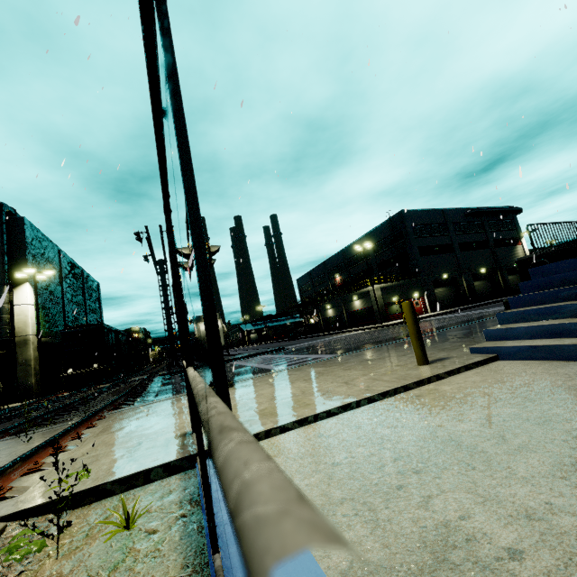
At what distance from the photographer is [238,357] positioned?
2361 cm

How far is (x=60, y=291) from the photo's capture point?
3062 centimetres

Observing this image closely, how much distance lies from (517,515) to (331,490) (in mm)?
1076

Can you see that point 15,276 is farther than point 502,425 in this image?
Yes

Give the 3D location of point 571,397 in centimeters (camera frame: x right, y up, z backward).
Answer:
(277, -106, -283)

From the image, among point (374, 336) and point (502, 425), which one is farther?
point (374, 336)

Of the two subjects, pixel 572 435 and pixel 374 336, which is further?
pixel 374 336

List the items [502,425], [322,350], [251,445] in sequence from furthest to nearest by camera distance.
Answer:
[322,350] → [502,425] → [251,445]

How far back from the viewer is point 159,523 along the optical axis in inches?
85.3

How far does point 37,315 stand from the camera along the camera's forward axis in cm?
2259

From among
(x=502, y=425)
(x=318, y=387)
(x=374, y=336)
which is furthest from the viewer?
(x=374, y=336)

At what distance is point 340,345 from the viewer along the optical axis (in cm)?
1756

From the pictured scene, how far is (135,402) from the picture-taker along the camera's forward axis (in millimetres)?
9180

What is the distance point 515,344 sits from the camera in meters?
4.75

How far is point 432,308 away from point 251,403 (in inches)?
1544

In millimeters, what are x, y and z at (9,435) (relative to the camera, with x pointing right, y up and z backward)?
(-6649, -3491, -6875)

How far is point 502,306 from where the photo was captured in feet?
83.5

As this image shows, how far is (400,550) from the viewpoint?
4.66 feet

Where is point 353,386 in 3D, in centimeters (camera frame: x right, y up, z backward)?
(107, -161, -473)

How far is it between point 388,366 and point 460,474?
4.07 m

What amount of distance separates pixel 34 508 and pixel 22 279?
1116 inches

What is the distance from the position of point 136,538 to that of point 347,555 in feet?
5.05

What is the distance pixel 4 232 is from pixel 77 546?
30.1 m
